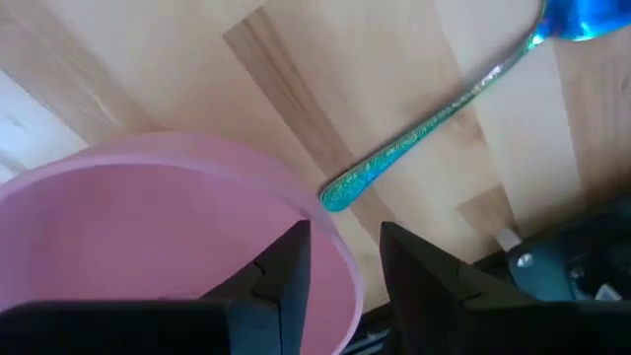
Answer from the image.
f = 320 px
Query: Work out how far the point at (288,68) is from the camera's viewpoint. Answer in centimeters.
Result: 14.7 cm
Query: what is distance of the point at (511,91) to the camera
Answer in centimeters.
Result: 16.1 cm
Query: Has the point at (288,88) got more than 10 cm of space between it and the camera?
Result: Yes
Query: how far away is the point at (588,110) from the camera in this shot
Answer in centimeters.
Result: 17.0 cm
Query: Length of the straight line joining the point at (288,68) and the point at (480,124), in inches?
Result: 4.1 in
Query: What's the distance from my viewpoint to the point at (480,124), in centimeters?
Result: 16.8 cm
